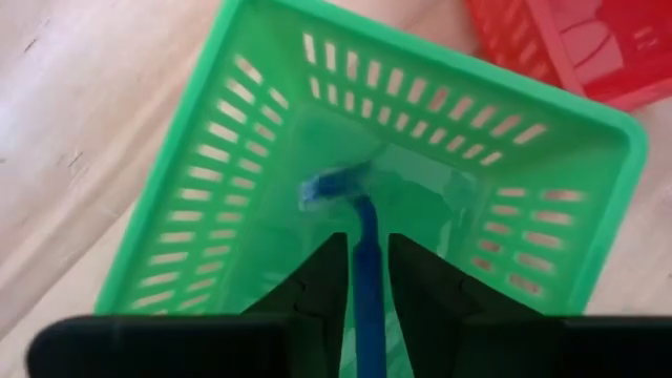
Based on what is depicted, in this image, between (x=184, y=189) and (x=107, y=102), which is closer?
(x=184, y=189)

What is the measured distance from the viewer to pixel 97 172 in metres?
0.147

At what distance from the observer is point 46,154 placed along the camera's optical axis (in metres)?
0.149

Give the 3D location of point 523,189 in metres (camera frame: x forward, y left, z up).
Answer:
(0.114, -0.062, 0.001)

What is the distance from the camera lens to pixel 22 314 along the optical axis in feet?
0.482

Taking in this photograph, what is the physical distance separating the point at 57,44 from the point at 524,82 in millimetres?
188

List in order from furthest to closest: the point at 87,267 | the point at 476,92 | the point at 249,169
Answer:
the point at 87,267 → the point at 249,169 → the point at 476,92

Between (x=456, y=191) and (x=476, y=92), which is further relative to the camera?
(x=456, y=191)

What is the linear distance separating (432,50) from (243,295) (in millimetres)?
114

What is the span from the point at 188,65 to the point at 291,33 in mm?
73

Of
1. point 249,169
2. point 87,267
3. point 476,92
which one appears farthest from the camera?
point 87,267

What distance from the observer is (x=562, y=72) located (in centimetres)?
10.1

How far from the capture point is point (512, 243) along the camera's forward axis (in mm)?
111

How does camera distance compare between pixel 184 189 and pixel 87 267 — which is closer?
pixel 184 189

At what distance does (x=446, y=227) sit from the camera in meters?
0.135

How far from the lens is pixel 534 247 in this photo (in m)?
0.099

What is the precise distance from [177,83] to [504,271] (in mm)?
148

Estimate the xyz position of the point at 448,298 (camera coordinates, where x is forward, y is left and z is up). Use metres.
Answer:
(0.065, -0.021, -0.020)

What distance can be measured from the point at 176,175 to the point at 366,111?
6.9cm

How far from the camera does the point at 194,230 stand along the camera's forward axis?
4.26 inches

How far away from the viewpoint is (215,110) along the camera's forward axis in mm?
94

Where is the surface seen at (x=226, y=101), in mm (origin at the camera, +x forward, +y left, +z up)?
(97, 32, 26)

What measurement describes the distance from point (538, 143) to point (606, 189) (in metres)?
0.022
